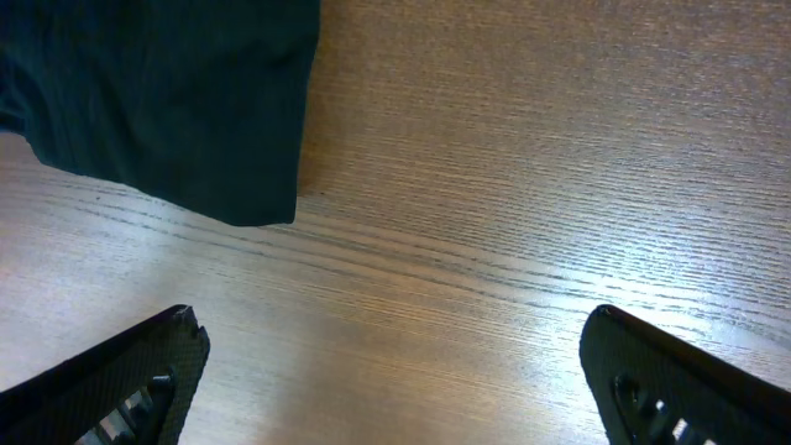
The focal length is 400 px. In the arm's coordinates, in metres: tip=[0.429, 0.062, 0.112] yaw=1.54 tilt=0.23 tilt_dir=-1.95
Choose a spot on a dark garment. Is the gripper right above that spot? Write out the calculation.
Dark garment: pixel (155, 85)
Where the gripper would land: (443, 207)
Offset right in the picture ≈ -0.139 m
Offset up in the picture ≈ 0.060 m
Picture right, in the arm's axes = (cos(yaw), sin(yaw)) = (cos(1.54), sin(1.54)) = (0.031, 1.000)
Picture up, in the arm's axes = (-sin(yaw), cos(yaw)) = (-1.000, 0.031)
Move = offset right × picture right + offset up × picture up = -0.139 × (0.031, 1.000) + 0.060 × (-1.000, 0.031) = (-0.064, -0.137) m
Goal = tip + move = (0.429, 0.062) + (-0.064, -0.137) = (0.365, -0.075) m
Length of the move = √((-0.064)² + (-0.137)²) = 0.151 m
Lined up (within 0.02 m)? 0.151 ≥ 0.02, so no
